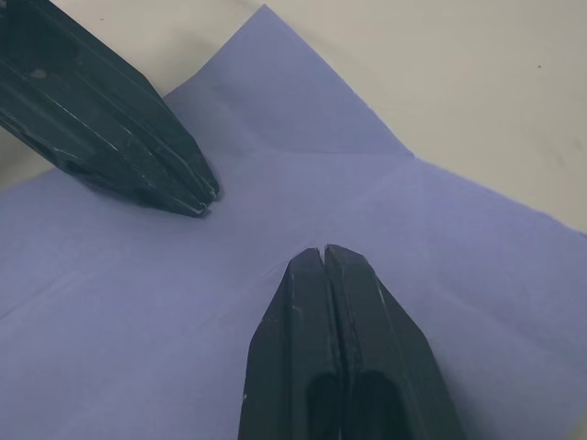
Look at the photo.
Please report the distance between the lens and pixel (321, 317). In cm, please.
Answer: about 6.5 centimetres
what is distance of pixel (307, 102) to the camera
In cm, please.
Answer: about 13.0 centimetres
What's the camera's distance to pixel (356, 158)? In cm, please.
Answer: about 11.6 centimetres
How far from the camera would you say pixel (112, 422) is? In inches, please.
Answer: about 3.1 inches
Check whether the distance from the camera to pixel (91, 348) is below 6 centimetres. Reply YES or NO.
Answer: NO
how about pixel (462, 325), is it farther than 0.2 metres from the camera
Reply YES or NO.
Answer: NO
